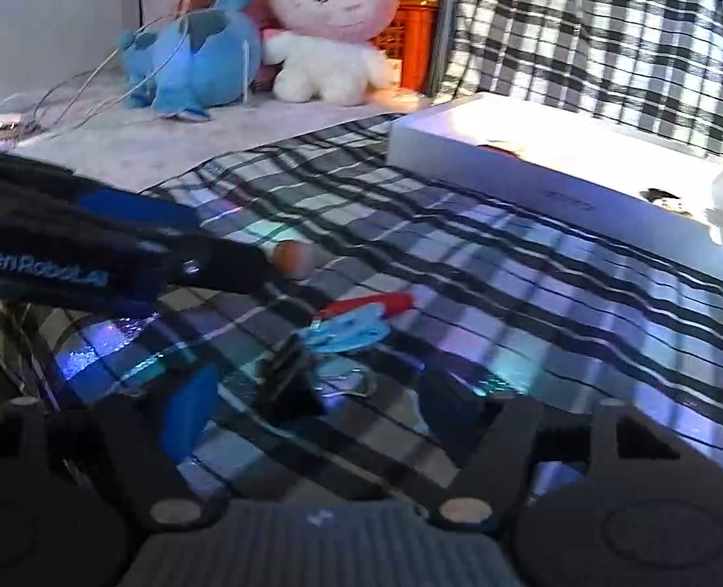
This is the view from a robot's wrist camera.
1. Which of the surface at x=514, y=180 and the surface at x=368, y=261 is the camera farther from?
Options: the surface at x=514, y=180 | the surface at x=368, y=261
the surface at x=514, y=180
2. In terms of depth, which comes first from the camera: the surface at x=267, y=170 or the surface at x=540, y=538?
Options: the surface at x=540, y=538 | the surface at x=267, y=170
the surface at x=540, y=538
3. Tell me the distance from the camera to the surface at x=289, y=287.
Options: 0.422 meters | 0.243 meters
0.243 meters
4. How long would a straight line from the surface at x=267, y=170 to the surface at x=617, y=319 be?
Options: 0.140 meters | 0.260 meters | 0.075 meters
0.260 meters
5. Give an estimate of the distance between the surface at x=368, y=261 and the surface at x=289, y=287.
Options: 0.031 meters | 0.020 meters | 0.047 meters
0.047 meters
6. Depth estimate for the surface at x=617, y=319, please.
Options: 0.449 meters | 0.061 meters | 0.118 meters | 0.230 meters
0.230 meters
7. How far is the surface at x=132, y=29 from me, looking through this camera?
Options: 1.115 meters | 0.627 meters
0.627 meters
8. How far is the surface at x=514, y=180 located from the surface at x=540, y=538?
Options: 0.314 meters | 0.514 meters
0.314 meters
